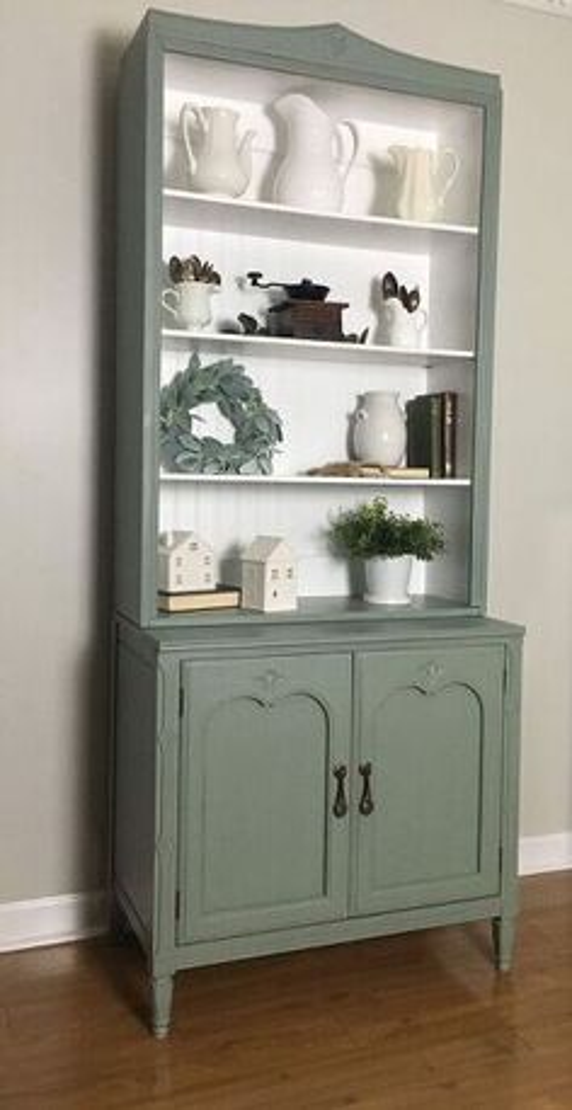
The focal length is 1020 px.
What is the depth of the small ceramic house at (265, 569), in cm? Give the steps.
Edges: (267, 536), (267, 613)
Physical span ≈ 18.4 cm
Apparent span = 613 − 536 = 77 px
Distance from the camera = focal length × physical span ÷ apparent span = 1020 × 18.4 ÷ 77 = 243.7 cm
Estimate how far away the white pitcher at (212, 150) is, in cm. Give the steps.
Edges: (216, 106), (216, 196)
Physical span ≈ 21.0 cm
Apparent span = 196 − 106 = 90 px
Distance from the camera = focal length × physical span ÷ apparent span = 1020 × 21.0 ÷ 90 = 238.0 cm
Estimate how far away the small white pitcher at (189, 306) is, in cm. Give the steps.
Edges: (161, 297), (216, 297)
Physical span ≈ 13.0 cm
Apparent span = 216 − 161 = 55 px
Distance from the camera = focal length × physical span ÷ apparent span = 1020 × 13.0 ÷ 55 = 241.1 cm
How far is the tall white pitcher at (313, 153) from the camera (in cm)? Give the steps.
Edges: (302, 94), (302, 211)
Physical span ≈ 28.5 cm
Apparent span = 211 − 94 = 117 px
Distance from the camera = focal length × physical span ÷ apparent span = 1020 × 28.5 ÷ 117 = 248.5 cm
